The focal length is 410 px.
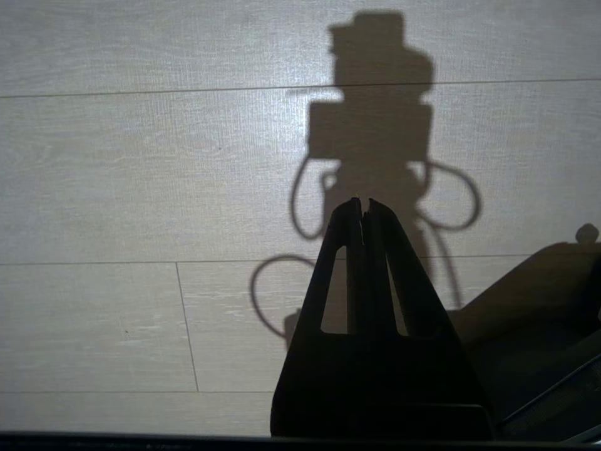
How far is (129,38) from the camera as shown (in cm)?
42.6

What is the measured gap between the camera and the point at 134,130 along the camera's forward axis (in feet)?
1.499

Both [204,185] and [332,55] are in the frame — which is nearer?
[332,55]

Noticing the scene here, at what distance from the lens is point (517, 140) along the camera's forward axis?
1.390 feet

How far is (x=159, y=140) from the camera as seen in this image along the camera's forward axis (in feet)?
1.503

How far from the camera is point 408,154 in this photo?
44.0 cm

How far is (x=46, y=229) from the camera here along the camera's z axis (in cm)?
50.8

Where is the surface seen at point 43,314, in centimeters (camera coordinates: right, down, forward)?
(-33.5, 11.6, 55.0)

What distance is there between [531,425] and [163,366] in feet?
1.475

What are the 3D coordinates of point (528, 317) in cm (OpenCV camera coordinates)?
(28.7, 11.5, 49.0)

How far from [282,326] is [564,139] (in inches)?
15.43

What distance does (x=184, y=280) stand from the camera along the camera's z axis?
1.685 ft

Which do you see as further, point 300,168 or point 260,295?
point 260,295

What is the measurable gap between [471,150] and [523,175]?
67 mm

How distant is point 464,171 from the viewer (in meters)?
0.440

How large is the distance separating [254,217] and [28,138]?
265 millimetres

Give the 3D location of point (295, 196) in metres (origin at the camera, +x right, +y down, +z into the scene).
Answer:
(-0.005, -0.033, 0.466)

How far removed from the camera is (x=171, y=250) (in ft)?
1.647

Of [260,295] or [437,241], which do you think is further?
[260,295]

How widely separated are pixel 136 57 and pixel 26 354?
1.407 feet

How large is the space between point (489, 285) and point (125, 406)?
1.722 ft

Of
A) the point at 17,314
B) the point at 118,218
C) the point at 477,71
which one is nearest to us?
the point at 477,71

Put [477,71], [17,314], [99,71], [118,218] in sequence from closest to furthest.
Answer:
[477,71]
[99,71]
[118,218]
[17,314]
